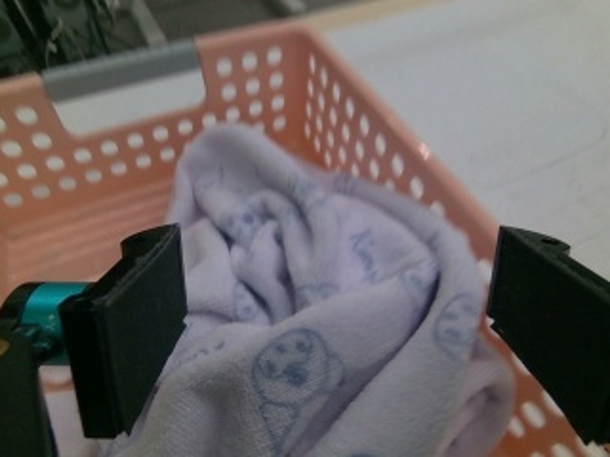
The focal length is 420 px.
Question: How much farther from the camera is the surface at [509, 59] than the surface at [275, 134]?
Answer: Roughly 0.10m farther from the camera.

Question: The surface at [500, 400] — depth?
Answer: That's 0.14m.

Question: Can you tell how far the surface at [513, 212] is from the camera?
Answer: Around 0.26m.

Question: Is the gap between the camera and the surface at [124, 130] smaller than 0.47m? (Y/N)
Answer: Y

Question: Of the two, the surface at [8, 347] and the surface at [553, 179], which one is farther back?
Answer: The surface at [553, 179], it's more distant.

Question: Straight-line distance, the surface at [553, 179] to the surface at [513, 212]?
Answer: My estimate is 0.05m.

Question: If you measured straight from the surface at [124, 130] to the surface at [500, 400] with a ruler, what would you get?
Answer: About 0.23m apart.

